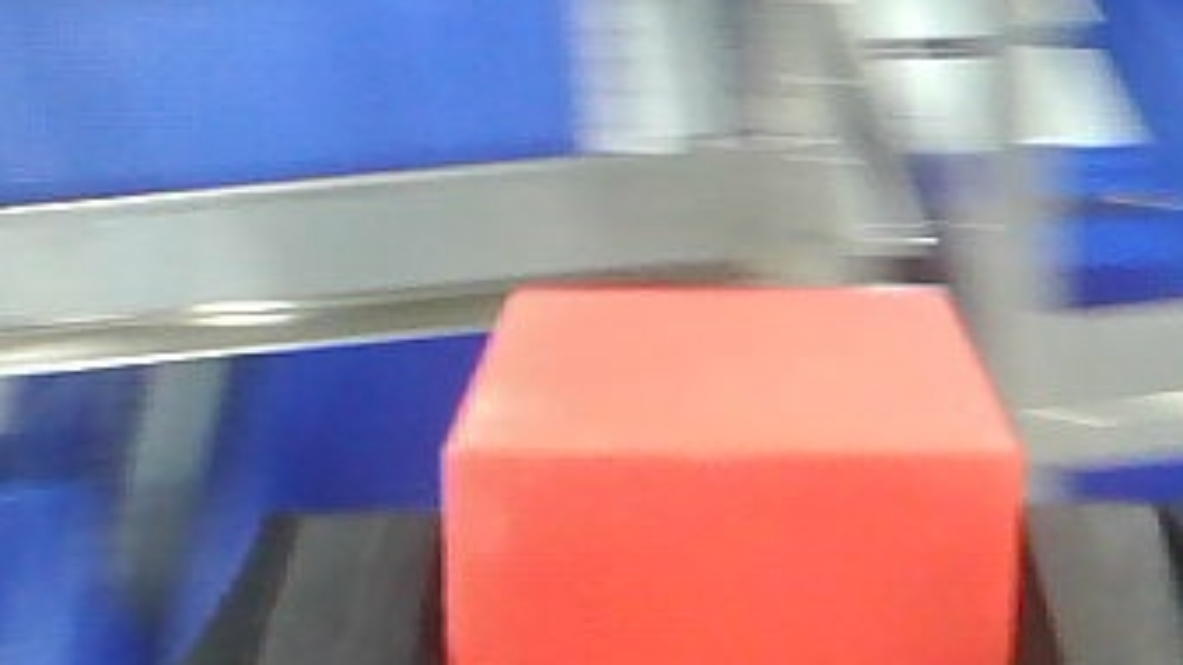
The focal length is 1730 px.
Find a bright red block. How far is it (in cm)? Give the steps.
Location: (733, 621)
Opposite edges: (446, 622), (1016, 622)
Apparent size = 1016 - 446 = 570 px
Actual size ≈ 3.4 cm
Distance = focal length * actual size / apparent size = 1730 * 3.4 / 570 = 10.3 cm
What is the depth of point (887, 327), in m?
0.121
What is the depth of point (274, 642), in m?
0.096
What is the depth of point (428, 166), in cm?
85.9
